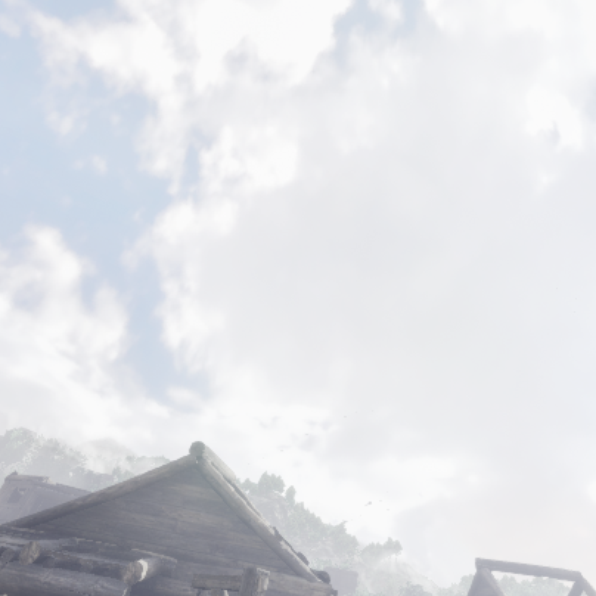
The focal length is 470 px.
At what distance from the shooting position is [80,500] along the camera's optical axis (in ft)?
48.0

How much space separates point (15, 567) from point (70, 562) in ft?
4.08

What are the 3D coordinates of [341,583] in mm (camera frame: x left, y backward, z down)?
(-6024, -58534, 32410)

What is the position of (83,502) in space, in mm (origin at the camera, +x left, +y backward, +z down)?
(5511, -14604, 5373)

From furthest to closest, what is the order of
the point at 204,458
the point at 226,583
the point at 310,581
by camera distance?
the point at 204,458, the point at 310,581, the point at 226,583

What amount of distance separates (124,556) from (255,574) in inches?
288

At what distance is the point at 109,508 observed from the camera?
14634mm

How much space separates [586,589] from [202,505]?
1901 cm

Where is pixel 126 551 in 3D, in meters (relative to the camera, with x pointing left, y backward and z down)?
(4.07, -13.62, 6.25)

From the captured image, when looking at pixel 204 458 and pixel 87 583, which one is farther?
pixel 204 458

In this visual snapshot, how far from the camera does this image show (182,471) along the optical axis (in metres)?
14.9

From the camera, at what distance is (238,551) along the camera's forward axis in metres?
14.0

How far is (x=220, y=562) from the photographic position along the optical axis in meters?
13.9

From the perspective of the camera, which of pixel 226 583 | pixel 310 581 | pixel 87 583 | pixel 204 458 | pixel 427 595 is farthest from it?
pixel 427 595

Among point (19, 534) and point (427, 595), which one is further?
point (427, 595)

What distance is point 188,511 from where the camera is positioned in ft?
47.6

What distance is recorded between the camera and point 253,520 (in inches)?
561

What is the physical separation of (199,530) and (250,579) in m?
6.82

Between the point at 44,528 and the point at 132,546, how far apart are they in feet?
7.65

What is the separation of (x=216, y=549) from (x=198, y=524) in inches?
32.0

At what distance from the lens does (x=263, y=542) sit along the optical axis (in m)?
14.1

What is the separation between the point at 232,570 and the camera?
13748 mm

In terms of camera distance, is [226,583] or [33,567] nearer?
[226,583]
